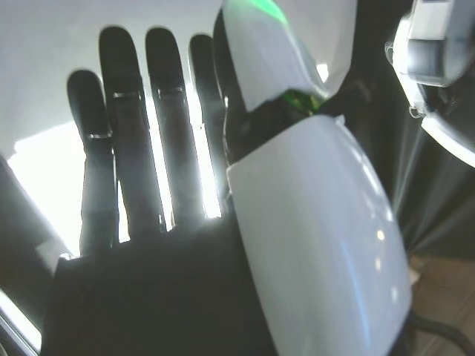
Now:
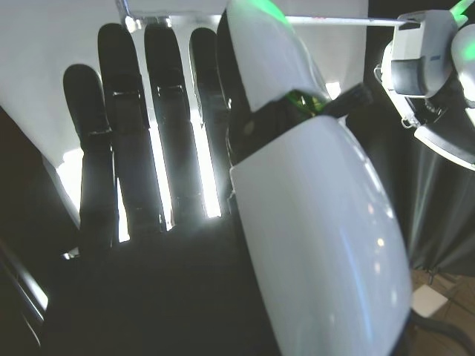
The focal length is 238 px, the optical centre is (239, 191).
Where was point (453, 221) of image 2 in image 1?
[432, 203]
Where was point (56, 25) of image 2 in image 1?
out of view
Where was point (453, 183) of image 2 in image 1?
[435, 166]
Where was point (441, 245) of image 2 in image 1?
[419, 226]
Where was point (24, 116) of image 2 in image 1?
out of view
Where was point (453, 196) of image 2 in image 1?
[434, 178]
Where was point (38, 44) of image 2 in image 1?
out of view
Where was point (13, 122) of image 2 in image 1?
out of view
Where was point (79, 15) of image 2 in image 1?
out of view
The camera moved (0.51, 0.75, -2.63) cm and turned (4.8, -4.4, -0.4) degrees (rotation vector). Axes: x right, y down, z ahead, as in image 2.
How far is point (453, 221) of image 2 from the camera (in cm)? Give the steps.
Same point in image 1: (432, 203)
Lens distortion: too large to triangulate
Estimated depth ≈ 65.0 cm
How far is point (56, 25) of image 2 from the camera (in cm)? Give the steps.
Same point in image 1: out of view, so can't triangulate
Estimated depth ≈ 23.4 cm
